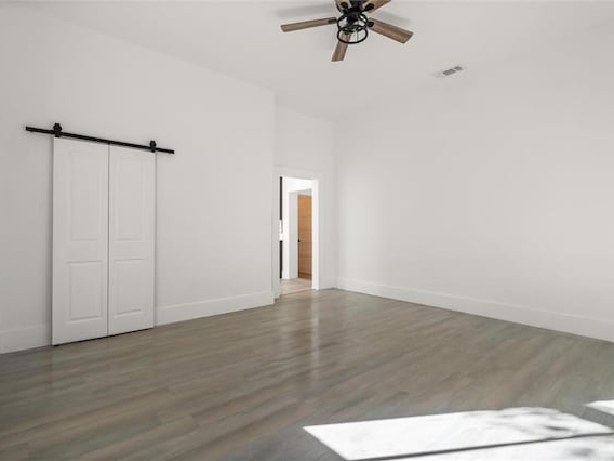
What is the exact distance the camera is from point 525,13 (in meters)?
3.40

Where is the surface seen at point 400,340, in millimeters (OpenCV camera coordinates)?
(1021, 1193, 3574)

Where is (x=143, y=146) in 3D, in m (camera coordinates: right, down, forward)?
(-1.97, -1.01, 4.01)

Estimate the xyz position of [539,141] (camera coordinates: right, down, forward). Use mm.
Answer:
(2905, -1112, 4054)

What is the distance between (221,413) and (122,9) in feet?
12.7

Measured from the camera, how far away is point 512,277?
430 cm

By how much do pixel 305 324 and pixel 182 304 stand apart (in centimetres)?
165

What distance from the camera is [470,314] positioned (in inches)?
183

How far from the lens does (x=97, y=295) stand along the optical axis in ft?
12.1

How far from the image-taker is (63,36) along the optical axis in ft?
11.6

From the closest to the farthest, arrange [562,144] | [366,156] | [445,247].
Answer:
[562,144] < [445,247] < [366,156]

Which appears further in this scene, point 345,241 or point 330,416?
point 345,241

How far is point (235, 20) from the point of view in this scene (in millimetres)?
3547

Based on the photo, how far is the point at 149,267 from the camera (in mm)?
4072

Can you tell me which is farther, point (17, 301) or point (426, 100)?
point (426, 100)

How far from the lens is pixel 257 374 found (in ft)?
8.95

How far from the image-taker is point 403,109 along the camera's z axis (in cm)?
560

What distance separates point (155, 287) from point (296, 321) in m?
1.83

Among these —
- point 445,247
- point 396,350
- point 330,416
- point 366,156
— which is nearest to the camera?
point 330,416

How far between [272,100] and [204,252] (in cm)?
265

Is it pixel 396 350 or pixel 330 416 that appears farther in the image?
pixel 396 350

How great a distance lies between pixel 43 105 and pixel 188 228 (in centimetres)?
197

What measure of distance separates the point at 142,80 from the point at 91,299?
8.66 ft
